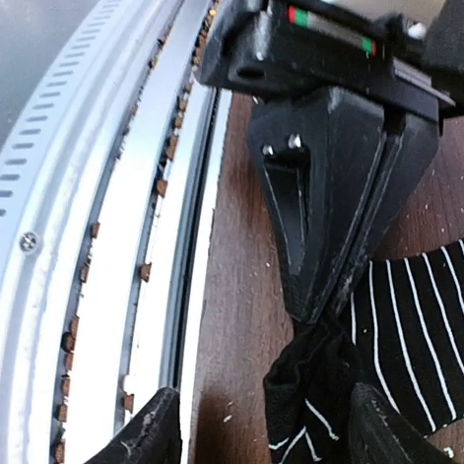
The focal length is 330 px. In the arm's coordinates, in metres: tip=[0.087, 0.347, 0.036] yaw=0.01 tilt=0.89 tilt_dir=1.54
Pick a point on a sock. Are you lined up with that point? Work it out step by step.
Sock: pixel (458, 325)
Where the gripper would land if it went straight down: (266, 404)
Offset right in the picture: about 0.087 m
Offset up in the picture: about 0.024 m
Picture right, in the arm's axes = (cos(yaw), sin(yaw)) = (cos(0.01), sin(0.01)) = (1.000, 0.010)
Picture up, in the arm's axes = (-sin(yaw), cos(yaw)) = (-0.010, 1.000)
Move = offset right * picture right + offset up * picture up = 0.087 * (1.000, 0.010) + 0.024 * (-0.010, 1.000) = (0.087, 0.025) m
Target = tip + move = (0.087, 0.347) + (0.087, 0.025) = (0.174, 0.372) m
Length of the move = sqrt(0.087^2 + 0.025^2) = 0.091 m
Lined up (within 0.02 m)? 0.091 >= 0.02, so no
